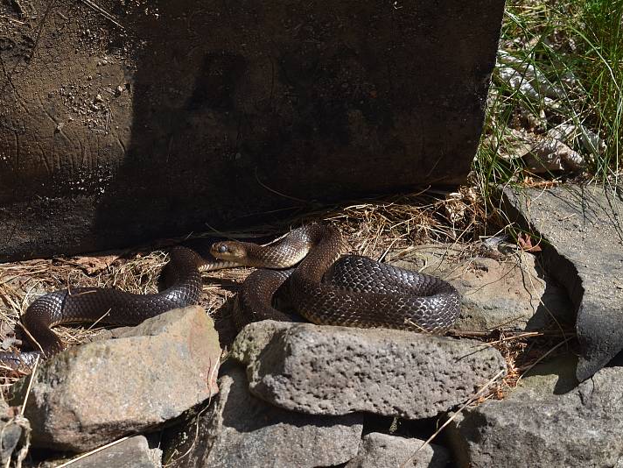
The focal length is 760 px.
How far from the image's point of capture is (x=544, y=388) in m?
4.02

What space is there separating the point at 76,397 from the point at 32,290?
1.62 meters

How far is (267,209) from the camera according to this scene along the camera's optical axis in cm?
545

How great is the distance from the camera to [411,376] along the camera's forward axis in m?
3.78

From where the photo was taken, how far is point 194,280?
4921mm

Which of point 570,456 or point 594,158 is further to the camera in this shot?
point 594,158

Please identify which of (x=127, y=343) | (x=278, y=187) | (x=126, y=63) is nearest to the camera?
(x=127, y=343)

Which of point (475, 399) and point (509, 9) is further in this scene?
point (509, 9)

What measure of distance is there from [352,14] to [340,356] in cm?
215

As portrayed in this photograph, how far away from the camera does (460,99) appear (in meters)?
4.98

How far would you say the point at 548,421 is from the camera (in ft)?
12.6

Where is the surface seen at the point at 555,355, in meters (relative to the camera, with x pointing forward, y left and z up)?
(4.25, -1.36, -0.68)

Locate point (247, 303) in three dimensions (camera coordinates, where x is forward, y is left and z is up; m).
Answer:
(4.56, 0.39, -0.42)

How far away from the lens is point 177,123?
15.6 feet

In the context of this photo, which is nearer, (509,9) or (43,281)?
(43,281)

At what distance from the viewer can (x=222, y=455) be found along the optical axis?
3649mm

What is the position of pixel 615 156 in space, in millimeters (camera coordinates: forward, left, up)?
(5637, -2252, 574)

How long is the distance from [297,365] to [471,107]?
232 cm

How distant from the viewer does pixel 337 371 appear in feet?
12.0

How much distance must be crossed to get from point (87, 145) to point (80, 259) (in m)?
0.86

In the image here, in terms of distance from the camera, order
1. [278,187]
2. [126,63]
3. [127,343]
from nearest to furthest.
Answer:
[127,343] < [126,63] < [278,187]

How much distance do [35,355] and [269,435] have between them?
1.46m

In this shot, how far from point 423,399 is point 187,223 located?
2.25m
